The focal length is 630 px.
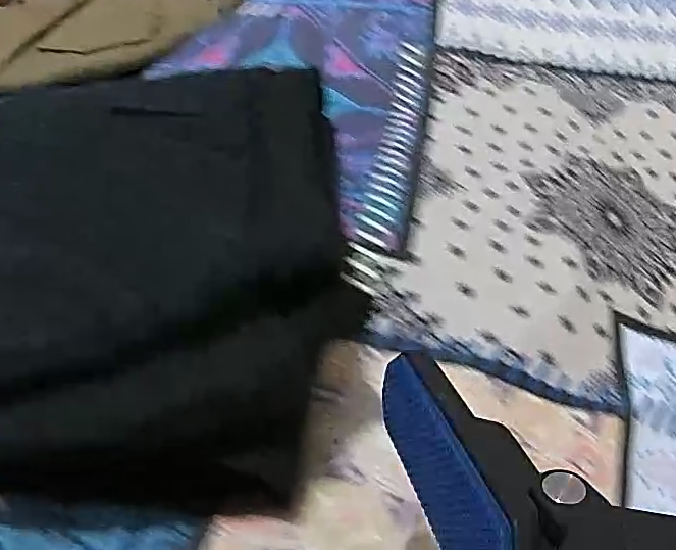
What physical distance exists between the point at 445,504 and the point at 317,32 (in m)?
0.378

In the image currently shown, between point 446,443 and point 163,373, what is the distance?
83 millimetres

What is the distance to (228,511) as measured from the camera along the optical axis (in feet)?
0.561

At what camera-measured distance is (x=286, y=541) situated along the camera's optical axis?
0.167 m

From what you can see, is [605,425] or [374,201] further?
[374,201]

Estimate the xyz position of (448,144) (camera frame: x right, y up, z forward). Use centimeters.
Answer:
(6.3, 7.0, 34.3)

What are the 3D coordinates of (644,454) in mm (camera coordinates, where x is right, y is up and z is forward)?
(122, -70, 217)

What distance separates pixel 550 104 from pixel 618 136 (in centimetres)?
4.9

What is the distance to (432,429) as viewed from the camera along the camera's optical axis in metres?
0.102

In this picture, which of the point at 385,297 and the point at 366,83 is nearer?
the point at 385,297

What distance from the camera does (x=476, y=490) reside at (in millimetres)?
85

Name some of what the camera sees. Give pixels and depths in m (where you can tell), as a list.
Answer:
- black pants (92, 259)
- patchwork bedspread (602, 157): 0.347 m

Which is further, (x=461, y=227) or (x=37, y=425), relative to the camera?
(x=461, y=227)

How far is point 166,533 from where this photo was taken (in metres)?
0.164

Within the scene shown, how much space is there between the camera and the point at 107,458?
0.147 meters

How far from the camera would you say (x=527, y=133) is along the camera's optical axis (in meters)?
0.354

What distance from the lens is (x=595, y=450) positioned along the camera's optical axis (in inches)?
8.26

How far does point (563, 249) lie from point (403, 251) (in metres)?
0.082
